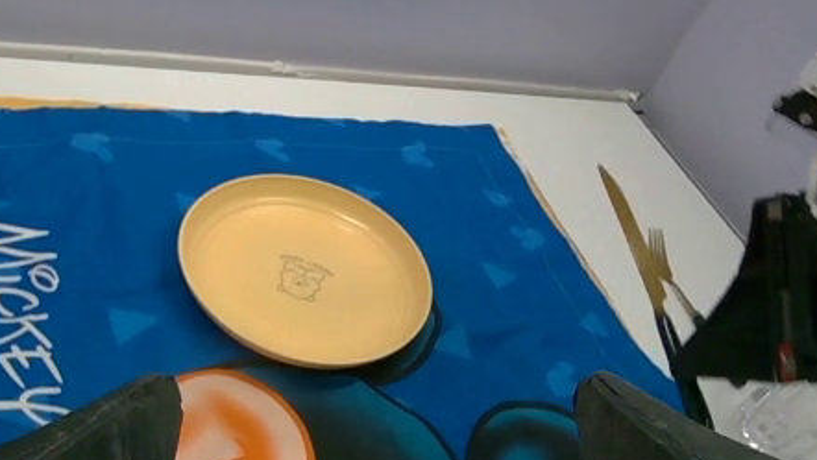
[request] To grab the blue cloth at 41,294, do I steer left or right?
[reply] Left
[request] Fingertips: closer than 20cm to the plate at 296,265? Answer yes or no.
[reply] No
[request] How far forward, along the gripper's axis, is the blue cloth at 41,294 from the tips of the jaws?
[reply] 9.0in
